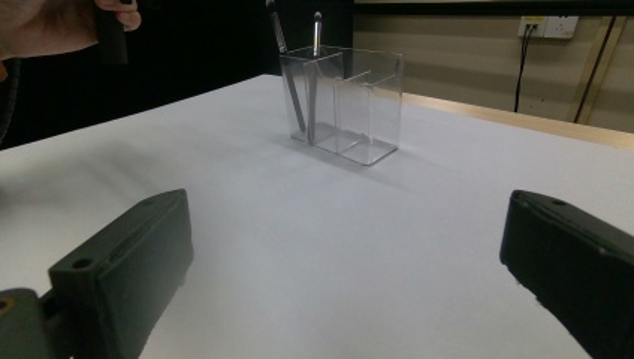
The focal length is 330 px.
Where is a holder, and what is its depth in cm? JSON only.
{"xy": [344, 105], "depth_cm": 31.4}
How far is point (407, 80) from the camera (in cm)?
159.8
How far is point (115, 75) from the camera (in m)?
0.783
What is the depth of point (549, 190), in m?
0.272
